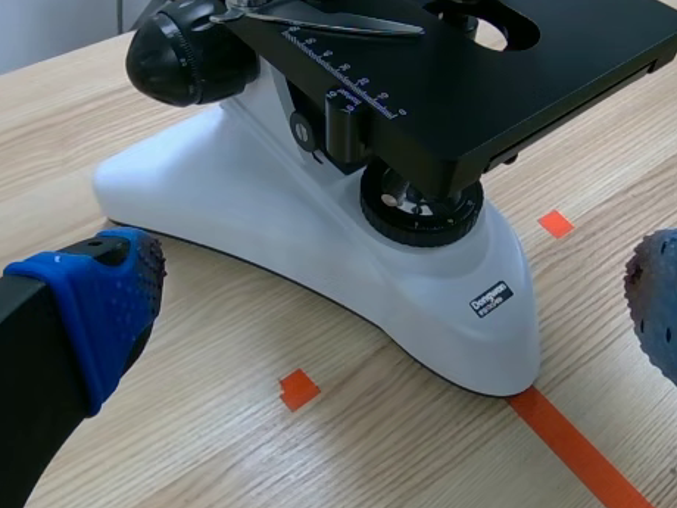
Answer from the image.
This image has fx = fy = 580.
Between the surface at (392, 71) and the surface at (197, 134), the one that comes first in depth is the surface at (392, 71).
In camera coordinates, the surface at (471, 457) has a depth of 30.1 centimetres.
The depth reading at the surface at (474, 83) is 19.5 centimetres.
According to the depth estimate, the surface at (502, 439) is 30.7 centimetres from the camera.
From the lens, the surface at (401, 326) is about 30.5 centimetres away.
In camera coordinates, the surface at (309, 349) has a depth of 33.9 centimetres.
